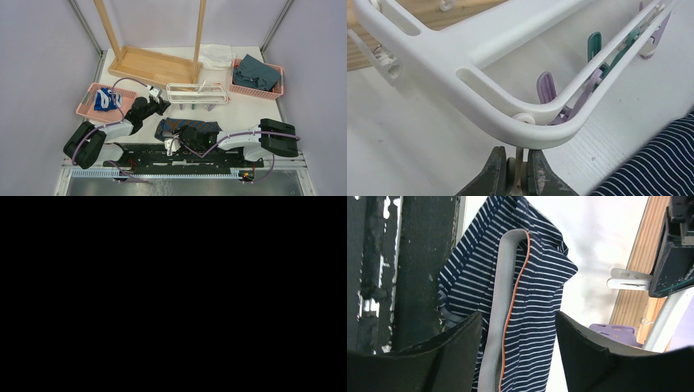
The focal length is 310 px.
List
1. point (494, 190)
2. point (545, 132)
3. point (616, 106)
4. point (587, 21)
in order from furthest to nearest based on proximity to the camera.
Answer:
point (587, 21)
point (616, 106)
point (545, 132)
point (494, 190)

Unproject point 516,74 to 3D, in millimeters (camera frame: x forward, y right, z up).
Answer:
(284, -3, 22)

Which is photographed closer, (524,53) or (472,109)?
(472,109)

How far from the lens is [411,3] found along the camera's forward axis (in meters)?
0.216

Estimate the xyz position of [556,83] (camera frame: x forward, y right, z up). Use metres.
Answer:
(0.292, 0.033, 0.014)

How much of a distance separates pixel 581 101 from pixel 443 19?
142 mm

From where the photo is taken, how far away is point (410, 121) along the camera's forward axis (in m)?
0.240

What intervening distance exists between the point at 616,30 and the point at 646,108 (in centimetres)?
9.5

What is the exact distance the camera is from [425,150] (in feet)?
0.763

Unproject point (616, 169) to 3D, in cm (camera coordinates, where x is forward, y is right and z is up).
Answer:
(26.5, 8.3, -6.2)

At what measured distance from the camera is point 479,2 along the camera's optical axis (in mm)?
242

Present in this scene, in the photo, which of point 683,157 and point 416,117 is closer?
point 416,117

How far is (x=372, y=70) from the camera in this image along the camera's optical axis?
0.252 metres

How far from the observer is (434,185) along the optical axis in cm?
22.3

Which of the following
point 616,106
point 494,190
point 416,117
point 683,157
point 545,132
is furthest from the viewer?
point 616,106

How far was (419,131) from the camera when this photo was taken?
23.8 cm

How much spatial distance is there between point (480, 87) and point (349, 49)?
145 mm

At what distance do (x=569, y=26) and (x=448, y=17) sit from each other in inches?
5.47

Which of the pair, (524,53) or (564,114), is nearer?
(564,114)

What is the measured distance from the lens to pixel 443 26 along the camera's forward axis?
247 mm

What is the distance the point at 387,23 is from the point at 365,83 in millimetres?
131

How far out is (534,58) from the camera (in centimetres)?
29.7

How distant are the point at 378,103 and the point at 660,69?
0.915 ft
